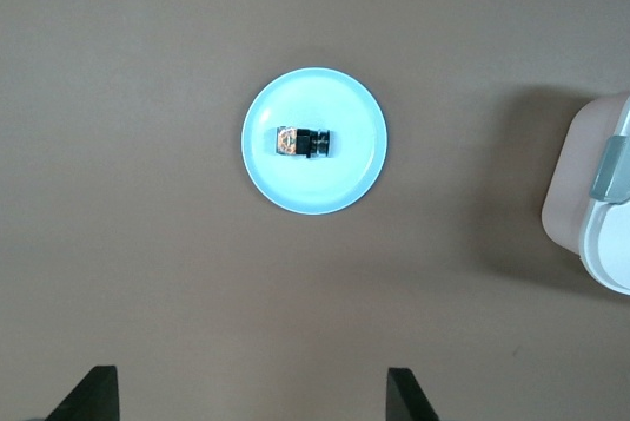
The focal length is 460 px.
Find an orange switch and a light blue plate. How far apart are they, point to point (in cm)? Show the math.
Orange switch: pixel (302, 143), depth: about 57.2 cm
Light blue plate: pixel (349, 184), depth: about 60.3 cm
Offset across the image: about 8.0 cm
Depth offset = 60.3 - 57.2 = 3.1 cm
Straight-line distance = sqrt(offset across the image^2 + depth offset^2) = sqrt(8.0^2 + 3.1^2) = 8.6 cm
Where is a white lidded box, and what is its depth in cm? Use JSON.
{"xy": [619, 251], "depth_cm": 45.7}
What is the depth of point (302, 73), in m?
0.576
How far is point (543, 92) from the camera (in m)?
0.582
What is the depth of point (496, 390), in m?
0.657
